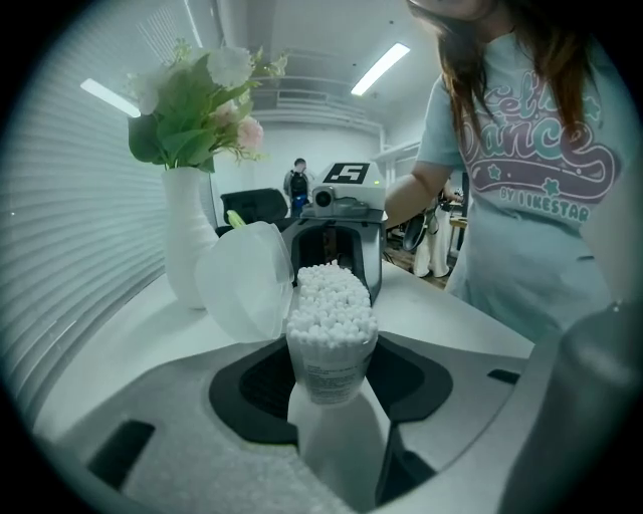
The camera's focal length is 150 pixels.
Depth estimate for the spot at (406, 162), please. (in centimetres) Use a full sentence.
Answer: Looking through the camera, the spot at (406, 162) is about 265 cm away.
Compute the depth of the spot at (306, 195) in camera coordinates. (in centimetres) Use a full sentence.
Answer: Seen from the camera, the spot at (306, 195) lies at a depth of 221 cm.
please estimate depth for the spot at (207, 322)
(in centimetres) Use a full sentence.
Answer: The estimated depth of the spot at (207, 322) from the camera is 17 cm.
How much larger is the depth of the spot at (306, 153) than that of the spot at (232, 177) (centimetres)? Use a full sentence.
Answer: Subtracting the depth of the spot at (232, 177) from that of the spot at (306, 153) gives 146 cm.
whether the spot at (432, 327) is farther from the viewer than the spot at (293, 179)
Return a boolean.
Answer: False
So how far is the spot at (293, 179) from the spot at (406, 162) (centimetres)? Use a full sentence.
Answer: The vector from the spot at (293, 179) to the spot at (406, 162) has a length of 238 cm.
